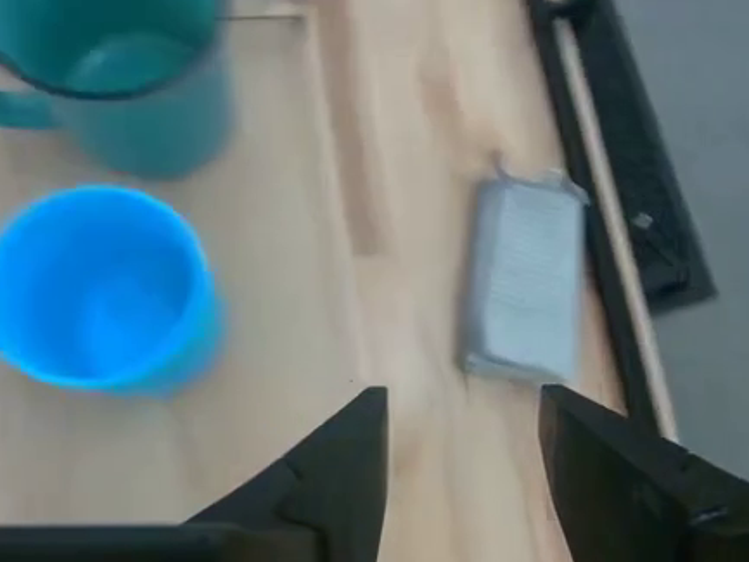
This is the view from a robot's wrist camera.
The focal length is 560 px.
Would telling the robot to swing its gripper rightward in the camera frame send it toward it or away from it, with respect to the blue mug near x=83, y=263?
away from it
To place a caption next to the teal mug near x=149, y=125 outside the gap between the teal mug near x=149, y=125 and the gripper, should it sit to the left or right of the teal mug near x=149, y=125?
left
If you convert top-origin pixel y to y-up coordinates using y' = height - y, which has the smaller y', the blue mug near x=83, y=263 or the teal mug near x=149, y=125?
the blue mug
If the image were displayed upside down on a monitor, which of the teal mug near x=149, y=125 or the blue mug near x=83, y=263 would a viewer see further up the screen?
the blue mug
